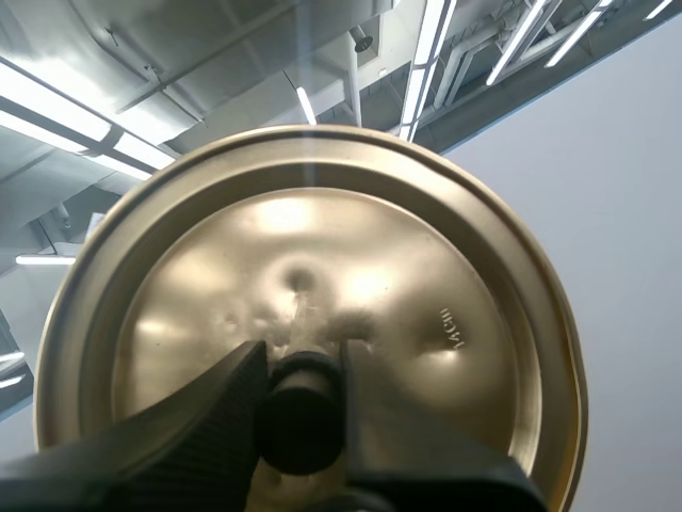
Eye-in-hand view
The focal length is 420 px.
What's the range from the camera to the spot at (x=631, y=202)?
~0.45m

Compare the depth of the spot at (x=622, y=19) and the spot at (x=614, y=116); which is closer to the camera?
the spot at (x=614, y=116)

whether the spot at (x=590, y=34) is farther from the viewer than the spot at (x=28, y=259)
yes

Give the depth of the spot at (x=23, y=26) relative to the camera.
~1.77m

